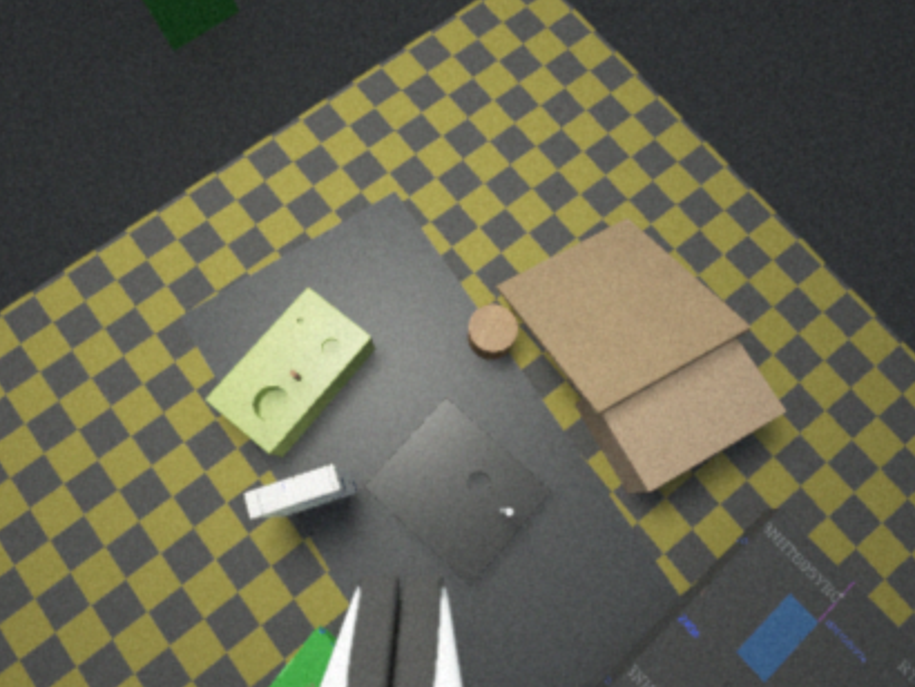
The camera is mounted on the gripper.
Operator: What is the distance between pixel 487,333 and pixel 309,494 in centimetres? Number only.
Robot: 20.1
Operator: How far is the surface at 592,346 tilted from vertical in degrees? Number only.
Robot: 68
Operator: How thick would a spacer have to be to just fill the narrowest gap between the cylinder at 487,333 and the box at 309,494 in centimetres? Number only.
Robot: 15.3
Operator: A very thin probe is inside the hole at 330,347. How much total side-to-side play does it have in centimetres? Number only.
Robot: 1.7
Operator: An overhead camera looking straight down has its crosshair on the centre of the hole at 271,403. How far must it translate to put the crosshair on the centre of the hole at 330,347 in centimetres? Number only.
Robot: 6.8
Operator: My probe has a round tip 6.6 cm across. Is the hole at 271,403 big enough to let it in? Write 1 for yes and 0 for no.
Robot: 0
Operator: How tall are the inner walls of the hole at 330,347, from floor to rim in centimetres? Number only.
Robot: 0.6
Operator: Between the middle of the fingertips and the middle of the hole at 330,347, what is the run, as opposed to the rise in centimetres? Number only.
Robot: 17.5
